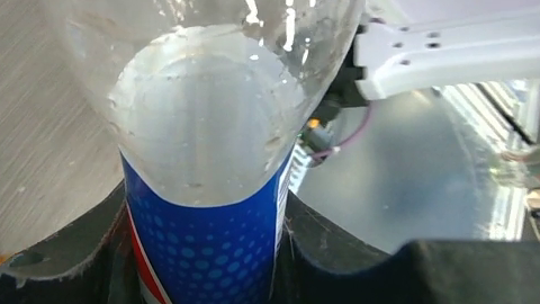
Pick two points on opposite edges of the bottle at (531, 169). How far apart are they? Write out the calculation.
Physical size ≈ 6.9 cm
Opposite edges: (530, 147), (533, 188)
Size in the image = √((533 − 530)² + (188 − 147)²) = 41 px
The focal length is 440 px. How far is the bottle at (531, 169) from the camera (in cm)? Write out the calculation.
Depth = focal length × physical size ÷ size in the image = 440 × 6.9 ÷ 41 = 74.0 cm
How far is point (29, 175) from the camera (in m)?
0.391
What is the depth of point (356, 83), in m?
0.411
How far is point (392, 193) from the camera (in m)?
0.633
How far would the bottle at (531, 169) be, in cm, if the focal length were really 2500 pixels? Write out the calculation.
Depth = focal length × physical size ÷ size in the image = 2500 × 6.9 ÷ 41 = 420.7 cm
